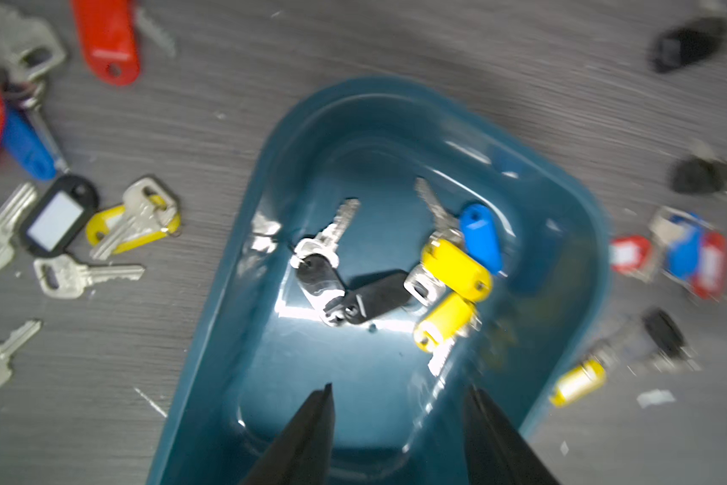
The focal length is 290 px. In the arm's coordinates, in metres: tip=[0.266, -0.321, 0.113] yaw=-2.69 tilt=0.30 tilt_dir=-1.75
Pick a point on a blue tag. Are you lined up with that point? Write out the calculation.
Blue tag: pixel (477, 226)
Going straight down, the gripper lands at: (366, 299)
Gap right in the picture ≈ 0.070 m
Gap up in the picture ≈ 0.042 m
Picture right, in the arm's axes = (cos(yaw), sin(yaw)) = (cos(-2.69), sin(-2.69)) = (-0.900, -0.436)
Picture up, in the arm's axes = (-sin(yaw), cos(yaw)) = (0.436, -0.900)
Move = gap right × picture right + gap up × picture up = 0.070 × (-0.900, -0.436) + 0.042 × (0.436, -0.900) = (-0.045, -0.068) m
Goal = tip + move = (0.266, -0.321) + (-0.045, -0.068) = (0.221, -0.389) m
Length of the move = √((-0.045)² + (-0.068)²) = 0.082 m
Lined up (within 0.02 m)? 0.082 ≥ 0.02, so no
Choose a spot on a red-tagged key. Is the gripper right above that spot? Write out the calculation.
Red-tagged key: pixel (103, 16)
Going straight down, the gripper lands at: (366, 299)
Gap right in the picture ≈ -0.119 m
Gap up in the picture ≈ 0.140 m
Picture right, in the arm's axes = (cos(yaw), sin(yaw)) = (cos(-2.69), sin(-2.69)) = (-0.900, -0.436)
Picture up, in the arm's axes = (-sin(yaw), cos(yaw)) = (0.436, -0.900)
Move = gap right × picture right + gap up × picture up = -0.119 × (-0.900, -0.436) + 0.140 × (0.436, -0.900) = (0.168, -0.074) m
Goal = tip + move = (0.266, -0.321) + (0.168, -0.074) = (0.434, -0.395) m
Length of the move = √(0.168² + (-0.074)²) = 0.184 m
Lined up (within 0.02 m)? 0.184 ≥ 0.02, so no
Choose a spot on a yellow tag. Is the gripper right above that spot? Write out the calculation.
Yellow tag: pixel (103, 220)
Going straight down, the gripper lands at: (366, 299)
Gap right in the picture ≈ -0.142 m
Gap up in the picture ≈ 0.050 m
Picture right, in the arm's axes = (cos(yaw), sin(yaw)) = (cos(-2.69), sin(-2.69)) = (-0.900, -0.436)
Picture up, in the arm's axes = (-sin(yaw), cos(yaw)) = (0.436, -0.900)
Move = gap right × picture right + gap up × picture up = -0.142 × (-0.900, -0.436) + 0.050 × (0.436, -0.900) = (0.150, 0.017) m
Goal = tip + move = (0.266, -0.321) + (0.150, 0.017) = (0.416, -0.304) m
Length of the move = √(0.150² + 0.017²) = 0.151 m
Lined up (within 0.02 m)? 0.151 ≥ 0.02, so no
